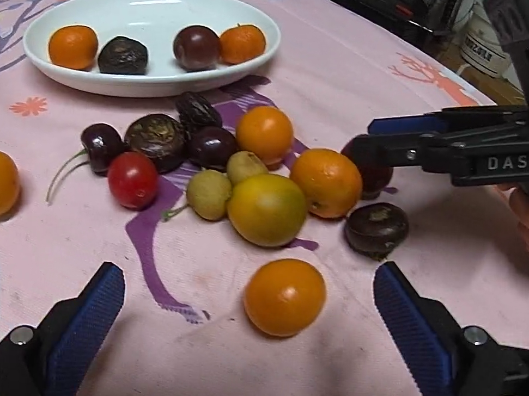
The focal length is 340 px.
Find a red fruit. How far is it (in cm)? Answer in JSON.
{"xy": [133, 178], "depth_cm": 16.9}
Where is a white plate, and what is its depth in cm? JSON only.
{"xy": [148, 16], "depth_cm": 36.1}
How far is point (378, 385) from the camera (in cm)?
12.7
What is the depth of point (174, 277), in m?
0.16
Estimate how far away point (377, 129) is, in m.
0.23
